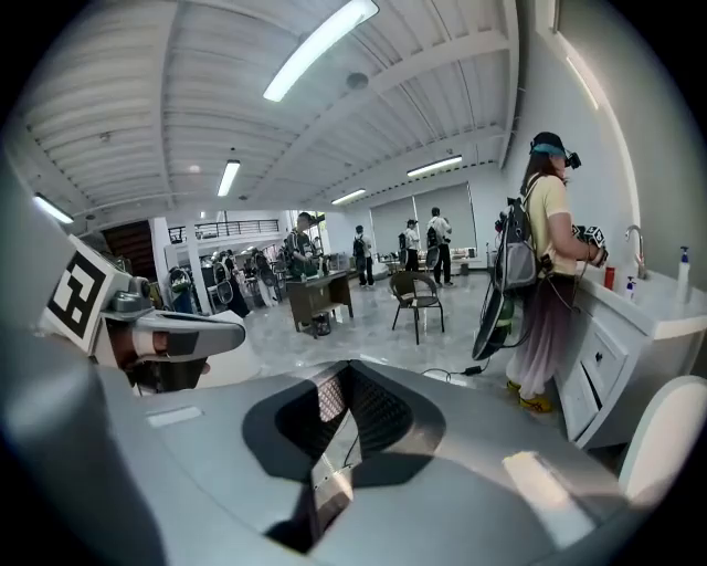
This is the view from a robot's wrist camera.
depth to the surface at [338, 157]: 283.7 cm
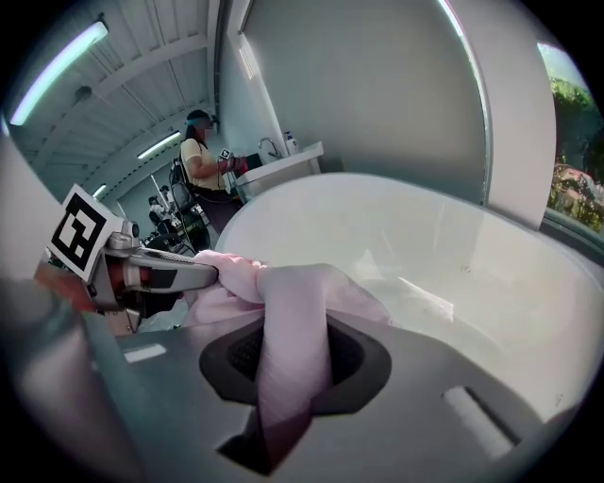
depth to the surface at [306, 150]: 86.1 cm
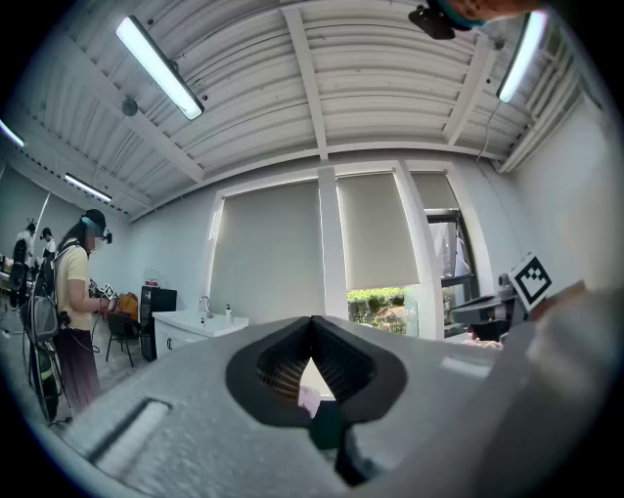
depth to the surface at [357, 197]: 170.3 cm
